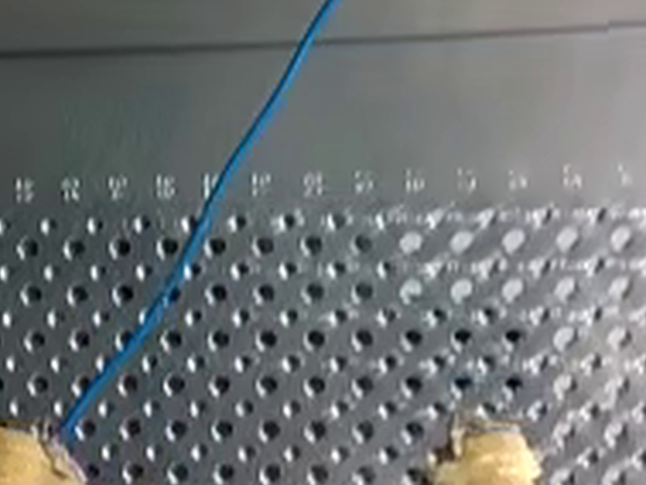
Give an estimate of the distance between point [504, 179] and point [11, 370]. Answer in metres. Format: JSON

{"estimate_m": 0.220}

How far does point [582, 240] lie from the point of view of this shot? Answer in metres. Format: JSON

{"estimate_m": 0.411}

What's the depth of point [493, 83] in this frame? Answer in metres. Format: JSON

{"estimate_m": 0.406}

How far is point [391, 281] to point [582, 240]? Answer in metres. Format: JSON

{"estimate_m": 0.075}

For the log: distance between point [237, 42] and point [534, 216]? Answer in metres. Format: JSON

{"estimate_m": 0.135}

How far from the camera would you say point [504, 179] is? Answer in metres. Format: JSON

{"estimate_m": 0.410}

